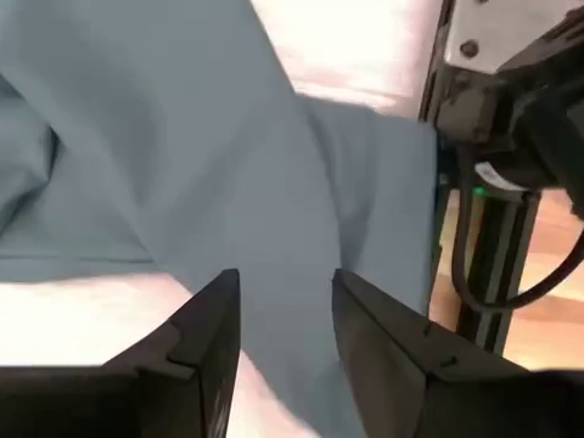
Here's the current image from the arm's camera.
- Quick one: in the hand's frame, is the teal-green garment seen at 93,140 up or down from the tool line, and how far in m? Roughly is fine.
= 0.02 up
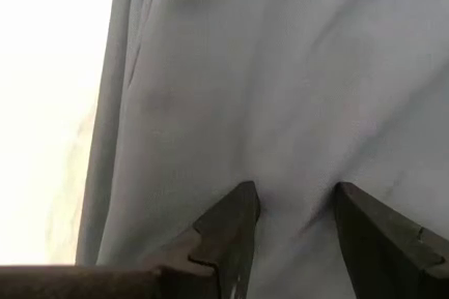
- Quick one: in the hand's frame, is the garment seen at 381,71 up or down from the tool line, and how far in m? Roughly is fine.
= 0.04 up
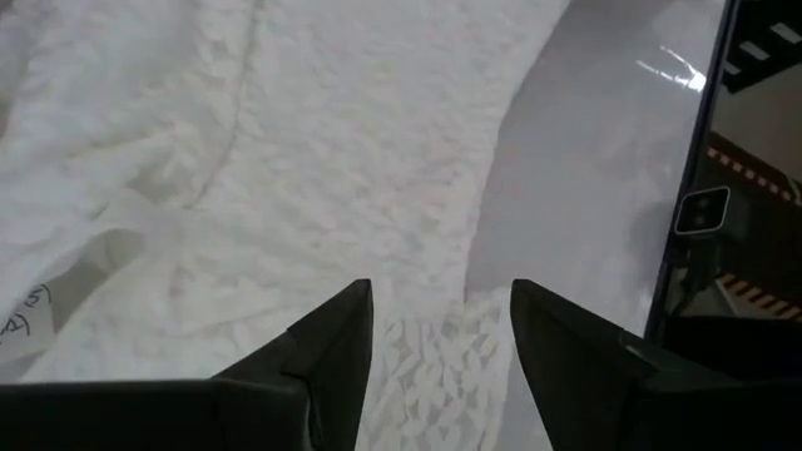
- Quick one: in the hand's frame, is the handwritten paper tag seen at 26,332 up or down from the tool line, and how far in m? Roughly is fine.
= 0.09 down
